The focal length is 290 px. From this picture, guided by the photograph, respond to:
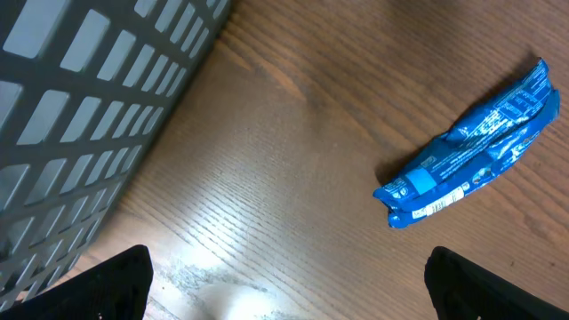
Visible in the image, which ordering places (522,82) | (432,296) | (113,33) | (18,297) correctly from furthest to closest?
(522,82) → (18,297) → (113,33) → (432,296)

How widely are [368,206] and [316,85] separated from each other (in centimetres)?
12.9

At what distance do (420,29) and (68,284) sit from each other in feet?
1.024

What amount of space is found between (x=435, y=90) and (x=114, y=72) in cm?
26.5

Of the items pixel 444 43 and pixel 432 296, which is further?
pixel 444 43

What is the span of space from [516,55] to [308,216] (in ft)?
0.821

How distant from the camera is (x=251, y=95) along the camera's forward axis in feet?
0.921

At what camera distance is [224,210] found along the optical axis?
289 millimetres

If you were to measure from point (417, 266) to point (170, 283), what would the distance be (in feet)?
0.827

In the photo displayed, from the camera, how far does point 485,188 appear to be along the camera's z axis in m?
0.280

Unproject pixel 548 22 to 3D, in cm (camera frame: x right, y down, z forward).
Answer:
(24.5, -12.9, 26.8)

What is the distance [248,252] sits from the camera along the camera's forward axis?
292 millimetres

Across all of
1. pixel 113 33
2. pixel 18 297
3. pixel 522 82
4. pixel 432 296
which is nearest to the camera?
pixel 432 296

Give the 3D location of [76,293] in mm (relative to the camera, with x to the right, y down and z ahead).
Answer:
(-49, 31, 67)

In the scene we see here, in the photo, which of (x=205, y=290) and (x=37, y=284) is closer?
(x=37, y=284)

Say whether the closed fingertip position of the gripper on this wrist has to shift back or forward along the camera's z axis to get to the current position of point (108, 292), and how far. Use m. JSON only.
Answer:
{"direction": "back", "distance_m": 0.017}

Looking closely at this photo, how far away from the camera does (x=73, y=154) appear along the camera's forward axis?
152mm

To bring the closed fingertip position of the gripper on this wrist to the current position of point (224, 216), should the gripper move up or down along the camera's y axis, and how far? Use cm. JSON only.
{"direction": "down", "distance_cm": 2.2}

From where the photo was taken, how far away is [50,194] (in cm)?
15.4

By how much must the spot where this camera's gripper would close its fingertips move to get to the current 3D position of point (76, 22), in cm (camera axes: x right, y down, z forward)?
(-7.7, -8.5, 1.1)

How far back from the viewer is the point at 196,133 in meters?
0.285

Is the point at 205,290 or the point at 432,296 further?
the point at 205,290

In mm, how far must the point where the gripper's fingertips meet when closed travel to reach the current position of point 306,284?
218

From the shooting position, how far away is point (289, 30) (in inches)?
10.85

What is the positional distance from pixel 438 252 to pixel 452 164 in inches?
7.51

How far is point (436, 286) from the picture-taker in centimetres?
9.0

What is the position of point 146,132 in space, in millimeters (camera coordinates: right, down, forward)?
(-114, -23, 233)
